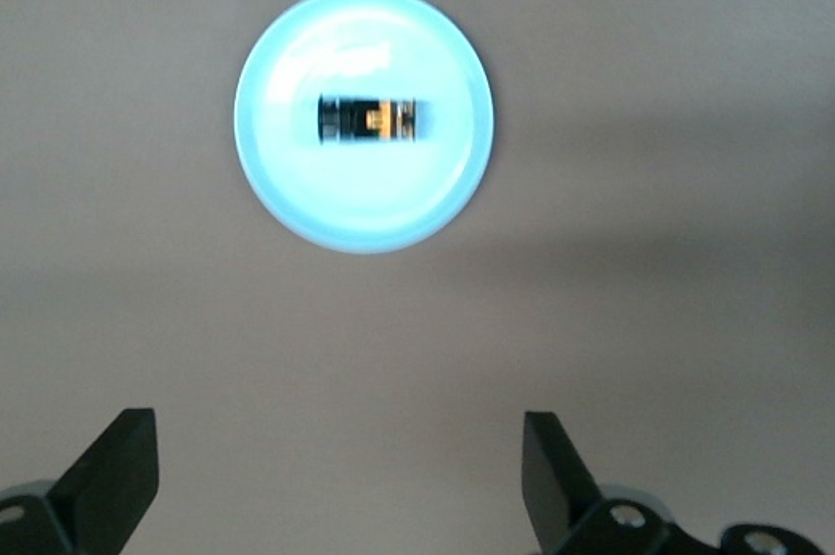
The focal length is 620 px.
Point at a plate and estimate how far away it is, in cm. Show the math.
Pixel: (342, 220)
Edges: (235, 119), (493, 119)
Span in the image = 493 - 235 = 258 px
Physical span ≈ 18.4 cm
Depth = focal length × physical span / span in the image = 620 × 18.4 / 258 = 44.2 cm
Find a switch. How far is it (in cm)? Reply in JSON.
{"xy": [365, 121], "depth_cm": 42.1}
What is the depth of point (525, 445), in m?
0.15
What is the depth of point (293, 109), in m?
0.45
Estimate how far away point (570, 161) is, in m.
0.45
